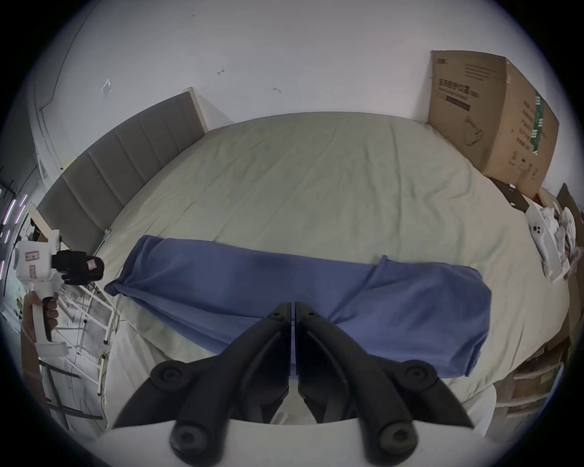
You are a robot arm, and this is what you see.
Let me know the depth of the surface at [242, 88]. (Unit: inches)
Approx. 31.3 in.
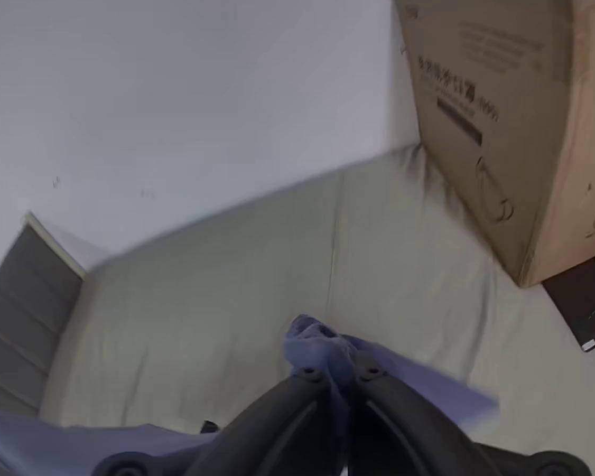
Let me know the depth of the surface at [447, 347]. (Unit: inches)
Approx. 17.6 in.
